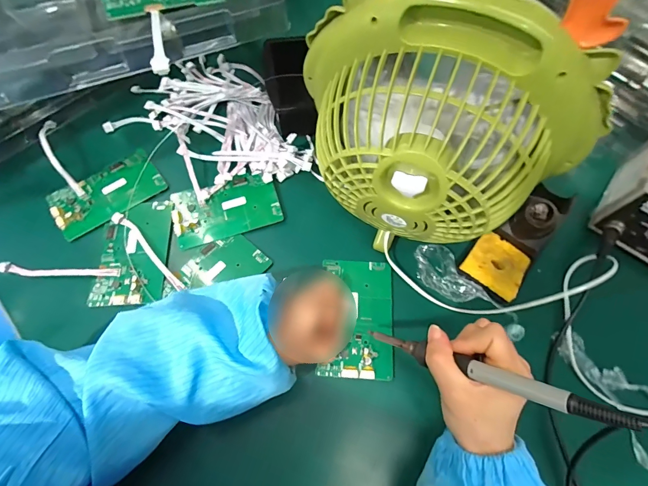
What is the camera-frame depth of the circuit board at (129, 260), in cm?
41.2
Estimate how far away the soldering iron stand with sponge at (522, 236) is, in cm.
39.5
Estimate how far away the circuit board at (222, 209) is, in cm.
43.7
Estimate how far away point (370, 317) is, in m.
0.386
